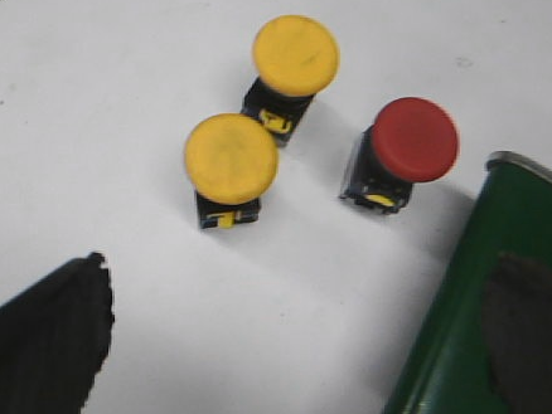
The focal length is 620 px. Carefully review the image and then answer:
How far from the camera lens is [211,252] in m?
0.31

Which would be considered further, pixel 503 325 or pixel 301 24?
pixel 301 24

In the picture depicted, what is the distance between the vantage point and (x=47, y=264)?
30.1 cm

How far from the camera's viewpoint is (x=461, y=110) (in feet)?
1.13

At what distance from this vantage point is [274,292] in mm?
311

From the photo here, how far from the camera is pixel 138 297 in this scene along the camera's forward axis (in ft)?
0.99

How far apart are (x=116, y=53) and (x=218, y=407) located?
0.19 m

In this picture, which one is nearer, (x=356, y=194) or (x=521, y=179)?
(x=521, y=179)

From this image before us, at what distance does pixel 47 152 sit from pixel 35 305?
23.7 cm

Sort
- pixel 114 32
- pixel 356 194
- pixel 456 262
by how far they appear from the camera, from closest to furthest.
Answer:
pixel 456 262
pixel 356 194
pixel 114 32

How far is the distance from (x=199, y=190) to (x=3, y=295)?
117mm

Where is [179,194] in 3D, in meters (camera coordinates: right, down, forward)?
(-0.049, -0.007, 0.317)

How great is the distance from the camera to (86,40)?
0.33 meters

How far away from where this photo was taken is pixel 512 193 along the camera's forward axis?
0.868 ft

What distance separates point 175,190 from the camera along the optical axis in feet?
1.04

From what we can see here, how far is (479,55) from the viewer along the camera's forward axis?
354 mm

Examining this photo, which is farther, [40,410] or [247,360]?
[247,360]

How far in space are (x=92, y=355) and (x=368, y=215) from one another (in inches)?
9.16

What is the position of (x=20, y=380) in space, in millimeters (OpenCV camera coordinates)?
(-33, 22, 85)

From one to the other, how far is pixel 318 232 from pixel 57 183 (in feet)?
0.43

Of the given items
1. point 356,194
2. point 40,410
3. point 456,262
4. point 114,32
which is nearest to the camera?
point 40,410

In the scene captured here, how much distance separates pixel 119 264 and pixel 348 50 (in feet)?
0.56

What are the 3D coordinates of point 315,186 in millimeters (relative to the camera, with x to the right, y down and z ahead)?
(21, -11, 327)
